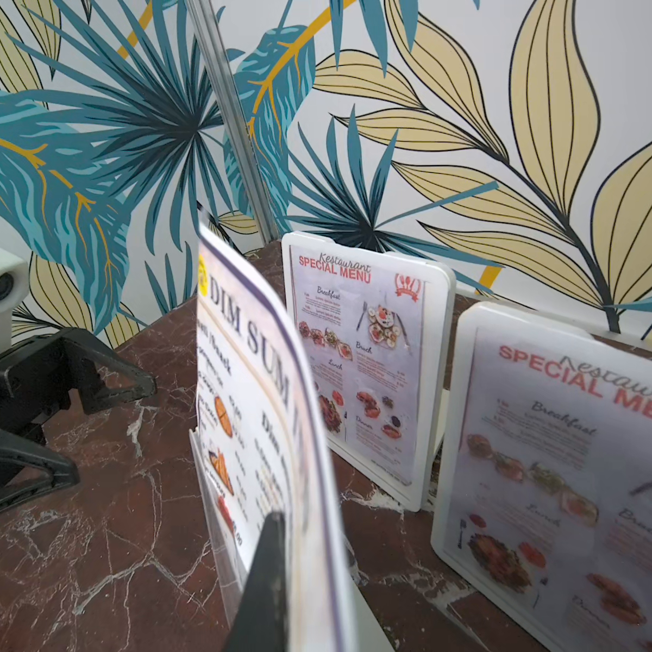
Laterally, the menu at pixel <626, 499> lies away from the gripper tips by 6.5 inches to the right.
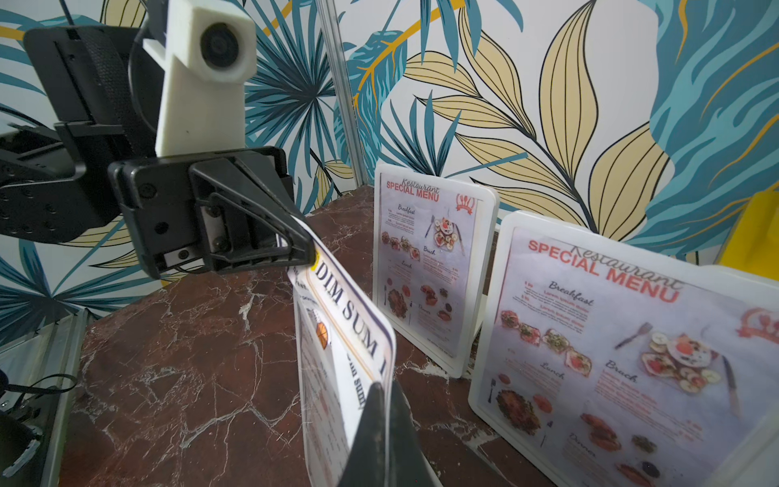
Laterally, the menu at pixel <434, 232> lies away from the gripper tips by 2.2 inches to the right.
